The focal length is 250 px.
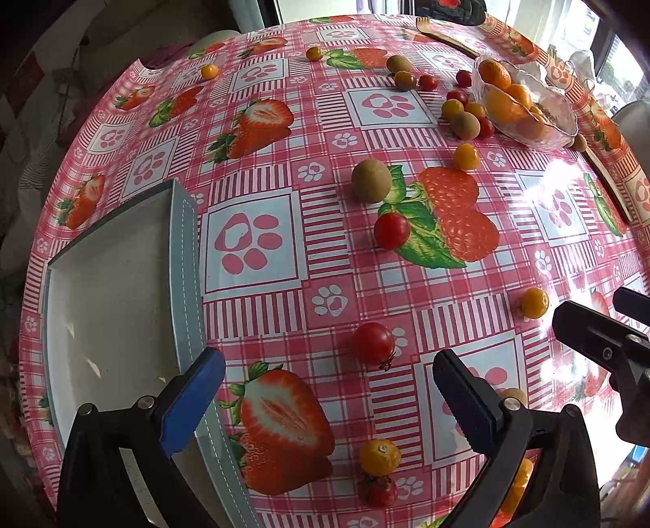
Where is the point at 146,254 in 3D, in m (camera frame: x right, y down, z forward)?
(-0.143, -0.018, 0.160)

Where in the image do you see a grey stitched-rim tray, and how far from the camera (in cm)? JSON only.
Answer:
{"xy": [185, 260], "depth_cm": 13.3}

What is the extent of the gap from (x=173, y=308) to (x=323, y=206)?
11.0cm

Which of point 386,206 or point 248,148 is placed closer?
point 386,206

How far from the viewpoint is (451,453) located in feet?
0.350

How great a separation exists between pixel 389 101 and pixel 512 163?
0.126m

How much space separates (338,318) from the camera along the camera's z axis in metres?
0.138

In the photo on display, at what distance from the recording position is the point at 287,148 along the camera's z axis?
0.586 ft

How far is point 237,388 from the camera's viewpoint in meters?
0.131

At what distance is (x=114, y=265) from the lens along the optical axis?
0.162 meters

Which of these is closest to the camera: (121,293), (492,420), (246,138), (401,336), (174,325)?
(492,420)

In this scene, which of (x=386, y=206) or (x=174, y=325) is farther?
(x=386, y=206)

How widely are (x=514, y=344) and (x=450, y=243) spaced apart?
0.077 metres

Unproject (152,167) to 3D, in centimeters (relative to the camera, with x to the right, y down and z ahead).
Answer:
(-18.4, -11.6, 19.8)

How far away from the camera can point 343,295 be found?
14.1cm

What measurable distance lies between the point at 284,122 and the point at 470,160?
157 mm

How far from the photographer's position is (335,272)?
145 mm

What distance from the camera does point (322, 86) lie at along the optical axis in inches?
8.01
